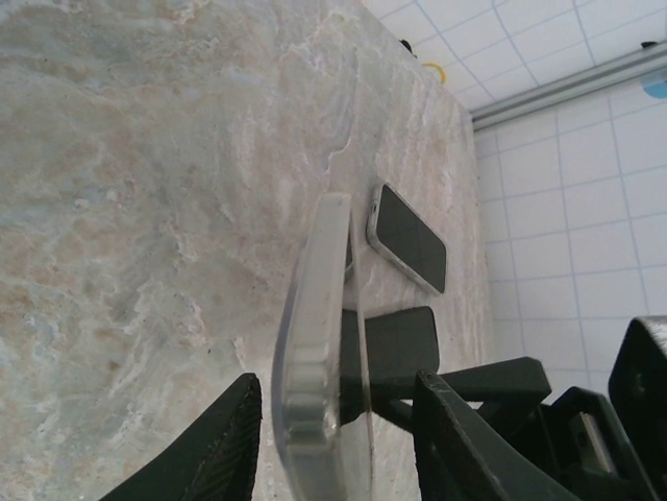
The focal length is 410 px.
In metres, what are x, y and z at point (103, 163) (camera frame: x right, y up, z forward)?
(-0.122, 0.047, 0.216)

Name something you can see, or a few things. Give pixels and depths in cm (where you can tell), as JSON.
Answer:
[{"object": "clear phone case", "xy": [313, 344]}, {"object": "marble table", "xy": [156, 209], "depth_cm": 23.6}]

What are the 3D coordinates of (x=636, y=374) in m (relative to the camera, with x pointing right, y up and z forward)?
(0.112, -0.045, 0.149)

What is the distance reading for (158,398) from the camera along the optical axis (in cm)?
22.0

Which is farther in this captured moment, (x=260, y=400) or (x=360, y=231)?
(x=360, y=231)

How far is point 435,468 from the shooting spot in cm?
8.1

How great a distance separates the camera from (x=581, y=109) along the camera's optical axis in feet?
2.17

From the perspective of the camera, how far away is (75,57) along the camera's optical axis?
0.696 ft

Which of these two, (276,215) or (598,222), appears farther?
(598,222)

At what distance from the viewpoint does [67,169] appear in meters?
0.20

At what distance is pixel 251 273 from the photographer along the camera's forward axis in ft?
0.93

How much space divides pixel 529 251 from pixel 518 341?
0.503 feet

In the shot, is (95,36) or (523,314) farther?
(523,314)

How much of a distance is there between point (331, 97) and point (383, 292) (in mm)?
195

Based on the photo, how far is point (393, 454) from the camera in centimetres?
38.2

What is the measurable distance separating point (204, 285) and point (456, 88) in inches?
23.20

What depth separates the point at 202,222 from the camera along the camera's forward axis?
258mm

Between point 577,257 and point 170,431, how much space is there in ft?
2.10
